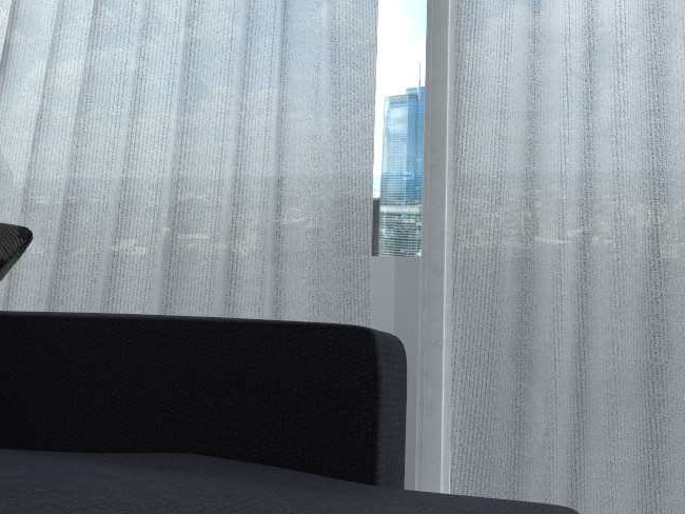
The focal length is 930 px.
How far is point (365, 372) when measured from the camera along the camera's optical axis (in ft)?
4.13

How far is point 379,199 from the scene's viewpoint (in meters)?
2.09

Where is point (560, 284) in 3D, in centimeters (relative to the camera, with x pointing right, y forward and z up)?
(42, 182, -5)

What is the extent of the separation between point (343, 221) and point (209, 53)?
53 cm

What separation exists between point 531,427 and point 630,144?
0.57m

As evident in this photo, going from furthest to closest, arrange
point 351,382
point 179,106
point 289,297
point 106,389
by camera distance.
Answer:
point 179,106, point 289,297, point 106,389, point 351,382

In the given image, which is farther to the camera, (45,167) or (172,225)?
(45,167)

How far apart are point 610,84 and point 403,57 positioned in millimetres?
495

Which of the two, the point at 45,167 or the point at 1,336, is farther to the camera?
the point at 45,167

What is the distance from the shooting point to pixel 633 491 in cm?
171

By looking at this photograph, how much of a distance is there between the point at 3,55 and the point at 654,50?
1516mm

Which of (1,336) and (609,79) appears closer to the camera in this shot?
(1,336)

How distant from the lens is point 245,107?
2.08m

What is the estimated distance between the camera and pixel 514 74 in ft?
6.23

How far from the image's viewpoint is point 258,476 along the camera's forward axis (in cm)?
104

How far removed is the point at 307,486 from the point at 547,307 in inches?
35.9

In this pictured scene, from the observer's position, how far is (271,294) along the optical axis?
1984mm

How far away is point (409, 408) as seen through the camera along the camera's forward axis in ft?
6.56

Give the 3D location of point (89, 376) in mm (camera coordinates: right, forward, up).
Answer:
(-365, 1370, -170)

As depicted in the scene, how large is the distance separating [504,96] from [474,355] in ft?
1.75

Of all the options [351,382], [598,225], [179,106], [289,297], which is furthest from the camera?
[179,106]

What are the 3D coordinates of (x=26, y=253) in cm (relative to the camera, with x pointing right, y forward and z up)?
(-74, 220, 1)

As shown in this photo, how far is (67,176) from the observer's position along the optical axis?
2.16 metres
